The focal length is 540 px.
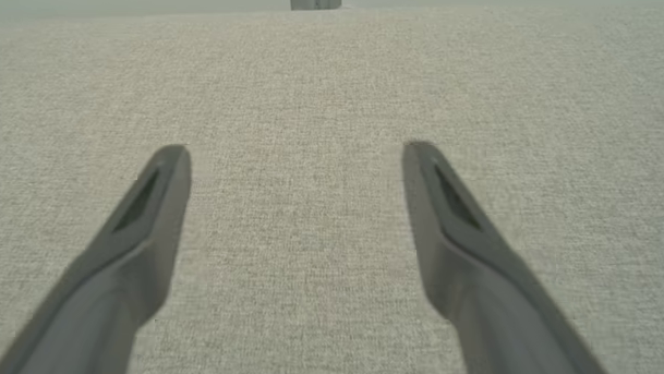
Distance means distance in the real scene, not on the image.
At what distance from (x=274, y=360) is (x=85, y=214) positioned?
0.387 feet

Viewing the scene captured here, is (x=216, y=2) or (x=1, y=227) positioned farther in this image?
(x=216, y=2)

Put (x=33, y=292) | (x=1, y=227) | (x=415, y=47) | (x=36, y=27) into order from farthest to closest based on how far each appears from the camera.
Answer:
(x=36, y=27), (x=415, y=47), (x=1, y=227), (x=33, y=292)

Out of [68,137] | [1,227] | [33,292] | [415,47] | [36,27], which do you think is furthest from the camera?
[36,27]

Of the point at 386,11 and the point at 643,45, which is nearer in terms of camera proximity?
the point at 643,45

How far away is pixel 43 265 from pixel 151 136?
9.2cm

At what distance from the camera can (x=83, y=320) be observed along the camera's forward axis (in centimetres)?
7.1

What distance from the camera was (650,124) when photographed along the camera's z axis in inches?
11.98

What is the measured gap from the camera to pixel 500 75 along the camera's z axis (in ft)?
1.12

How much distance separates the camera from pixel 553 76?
13.46 inches

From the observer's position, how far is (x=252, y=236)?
24.3 centimetres

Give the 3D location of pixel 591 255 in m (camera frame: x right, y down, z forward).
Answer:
(0.107, 0.028, 0.239)

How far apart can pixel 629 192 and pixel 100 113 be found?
0.28 m

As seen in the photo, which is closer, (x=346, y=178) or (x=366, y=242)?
(x=366, y=242)

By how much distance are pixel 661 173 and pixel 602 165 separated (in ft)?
0.09

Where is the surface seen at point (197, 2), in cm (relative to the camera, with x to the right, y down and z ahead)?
(-19.3, -26.5, 73.5)

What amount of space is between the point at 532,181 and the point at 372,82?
0.12 m

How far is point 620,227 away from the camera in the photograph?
9.82 inches

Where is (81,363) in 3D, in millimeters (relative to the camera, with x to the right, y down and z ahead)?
(-31, 22, 67)

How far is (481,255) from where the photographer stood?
0.08 m

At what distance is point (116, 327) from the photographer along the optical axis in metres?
0.07

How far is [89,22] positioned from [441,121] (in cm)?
33.0

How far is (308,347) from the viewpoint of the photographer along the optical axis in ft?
0.68
